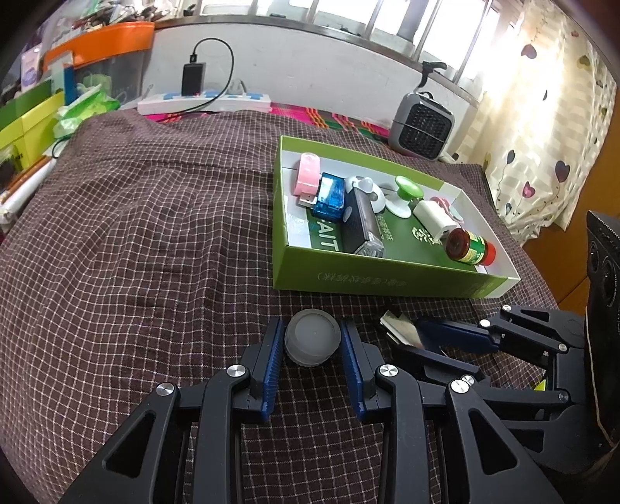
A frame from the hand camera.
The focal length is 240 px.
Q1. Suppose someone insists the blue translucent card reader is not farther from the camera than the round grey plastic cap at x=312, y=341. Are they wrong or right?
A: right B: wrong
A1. B: wrong

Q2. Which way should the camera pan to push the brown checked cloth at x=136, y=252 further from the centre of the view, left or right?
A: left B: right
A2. B: right

